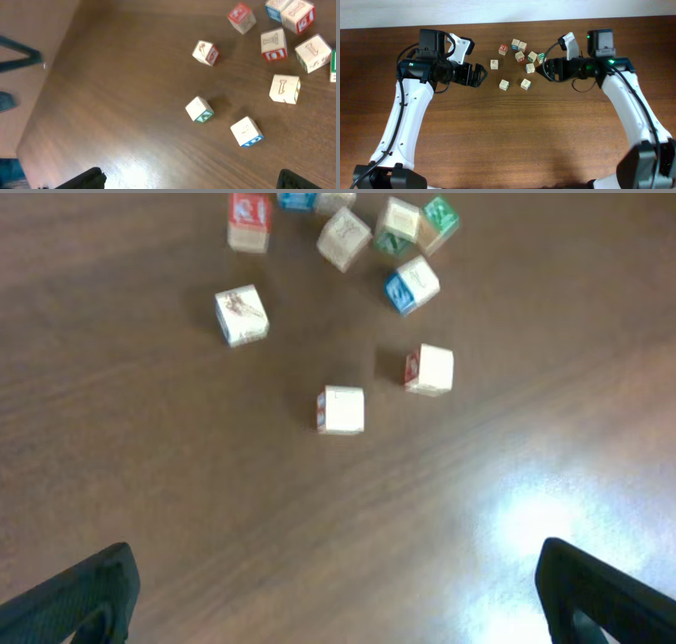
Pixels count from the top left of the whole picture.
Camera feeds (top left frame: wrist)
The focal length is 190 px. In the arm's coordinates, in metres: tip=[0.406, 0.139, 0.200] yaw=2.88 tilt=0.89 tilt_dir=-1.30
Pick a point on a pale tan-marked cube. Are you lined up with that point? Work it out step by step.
Pale tan-marked cube: at (284, 88)
Where the gripper would land if lowered vertically: (270, 172)
Offset right in the picture ~ 0.034 m
Offset up in the picture ~ 0.103 m
Picture right, in the arm's axes = (cos(yaw), sin(yaw)) = (cos(2.88), sin(2.88)) = (-0.966, 0.259)
Picture up, in the arm's axes = (-sin(yaw), cos(yaw)) = (-0.259, -0.966)
Move = offset right * picture right + offset up * picture up = 0.034 * (-0.966, 0.259) + 0.103 * (-0.259, -0.966) = (-0.060, -0.091) m
New position = tip + move = (0.406, 0.139) + (-0.060, -0.091) = (0.346, 0.048) m
Length of the move = sqrt((-0.060)**2 + (-0.091)**2) = 0.109 m
Lined up (within 0.02 m)? 0.109 >= 0.02, so no
